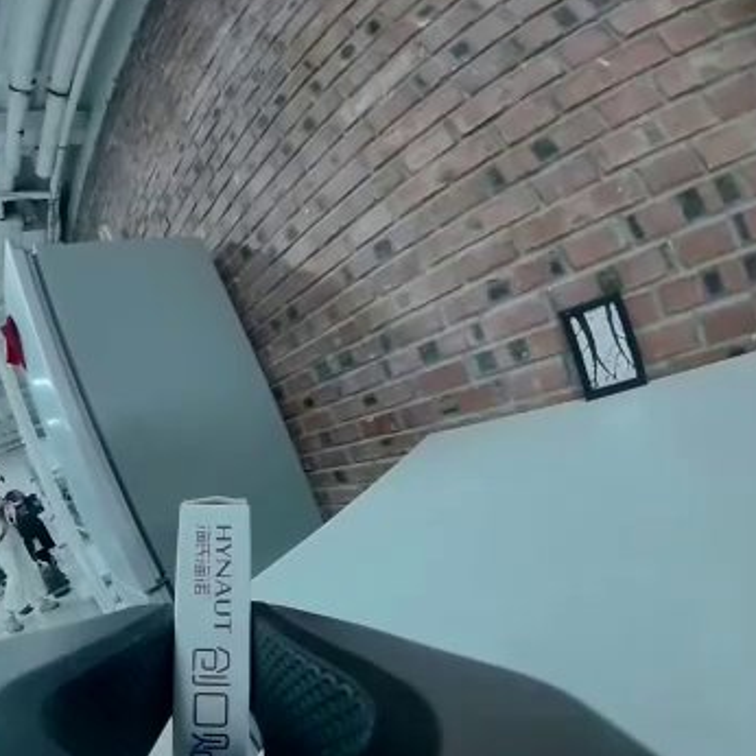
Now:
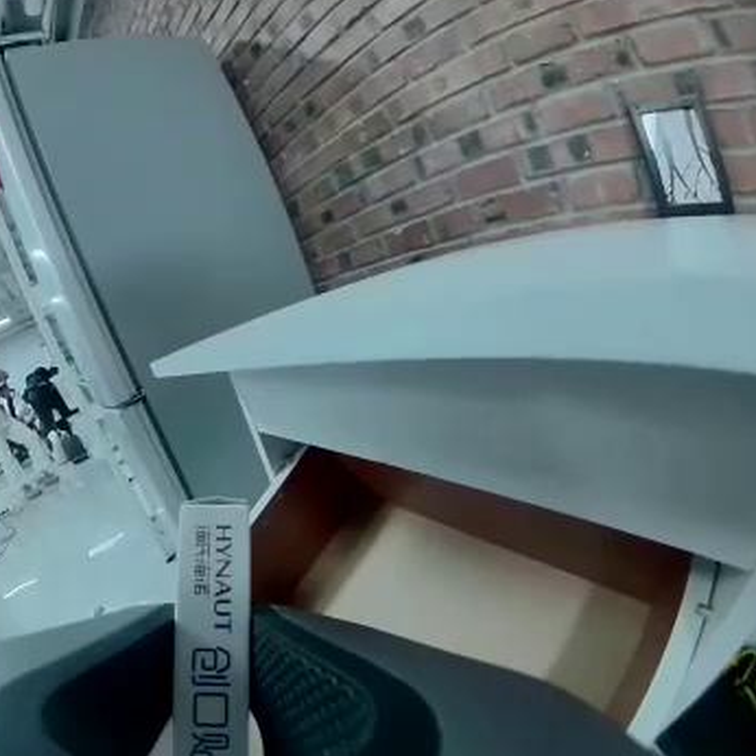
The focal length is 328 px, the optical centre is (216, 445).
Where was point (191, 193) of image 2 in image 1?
[199, 395]
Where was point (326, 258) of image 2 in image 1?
[309, 435]
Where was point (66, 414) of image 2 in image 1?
[49, 546]
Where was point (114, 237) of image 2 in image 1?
[138, 440]
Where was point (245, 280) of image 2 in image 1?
[246, 467]
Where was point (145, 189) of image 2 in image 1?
[162, 394]
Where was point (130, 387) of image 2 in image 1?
[154, 573]
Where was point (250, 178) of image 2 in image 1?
[244, 374]
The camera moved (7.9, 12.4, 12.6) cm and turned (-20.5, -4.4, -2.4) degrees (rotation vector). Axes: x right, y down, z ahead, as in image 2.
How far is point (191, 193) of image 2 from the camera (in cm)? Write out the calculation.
Match in image 1: (199, 395)
Lens distortion: too large to triangulate
Depth ≈ 58.2 cm
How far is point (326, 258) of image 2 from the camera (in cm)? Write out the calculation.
Match in image 1: (309, 435)
Lens distortion: too large to triangulate
Depth ≈ 74.0 cm
